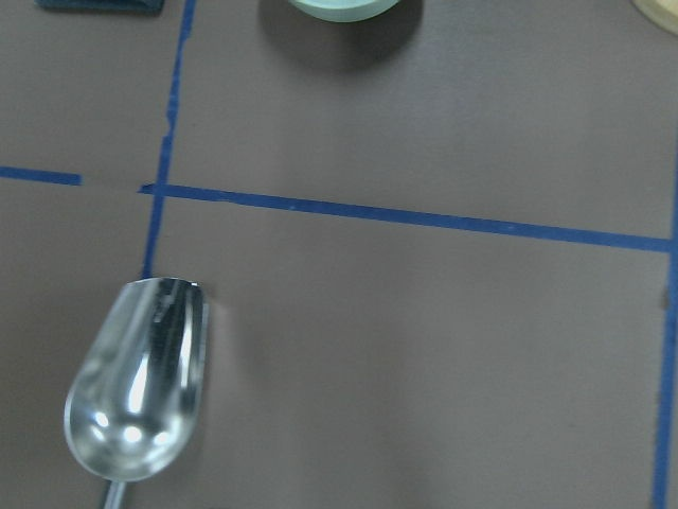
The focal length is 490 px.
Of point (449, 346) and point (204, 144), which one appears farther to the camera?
point (204, 144)

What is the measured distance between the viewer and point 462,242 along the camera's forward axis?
1.240ft

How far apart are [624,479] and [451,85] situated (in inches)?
12.62

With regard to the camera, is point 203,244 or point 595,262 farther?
point 203,244

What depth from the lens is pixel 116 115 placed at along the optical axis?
1.379ft

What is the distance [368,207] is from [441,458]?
0.199 metres

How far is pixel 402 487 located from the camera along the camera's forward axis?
1.208ft

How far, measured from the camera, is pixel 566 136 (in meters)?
0.375

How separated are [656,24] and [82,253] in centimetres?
49.5

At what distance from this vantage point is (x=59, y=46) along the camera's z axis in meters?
0.432

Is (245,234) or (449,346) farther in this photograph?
(245,234)

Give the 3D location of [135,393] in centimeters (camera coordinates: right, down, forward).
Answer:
(-15.1, 10.4, 36.1)

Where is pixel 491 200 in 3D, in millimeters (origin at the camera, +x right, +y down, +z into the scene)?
(116, -40, 378)

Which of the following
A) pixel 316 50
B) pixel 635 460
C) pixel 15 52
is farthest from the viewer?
pixel 15 52

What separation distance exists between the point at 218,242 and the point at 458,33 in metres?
0.256

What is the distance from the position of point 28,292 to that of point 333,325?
26.3 centimetres

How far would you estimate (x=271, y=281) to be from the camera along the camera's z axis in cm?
39.3

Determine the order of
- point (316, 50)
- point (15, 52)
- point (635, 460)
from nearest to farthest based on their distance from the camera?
point (635, 460) → point (316, 50) → point (15, 52)

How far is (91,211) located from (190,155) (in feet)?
0.319

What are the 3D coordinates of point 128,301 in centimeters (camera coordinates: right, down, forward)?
(-16.6, 3.8, 38.4)

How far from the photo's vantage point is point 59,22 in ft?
1.425

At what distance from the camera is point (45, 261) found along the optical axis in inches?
16.39

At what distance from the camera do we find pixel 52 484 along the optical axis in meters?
0.399
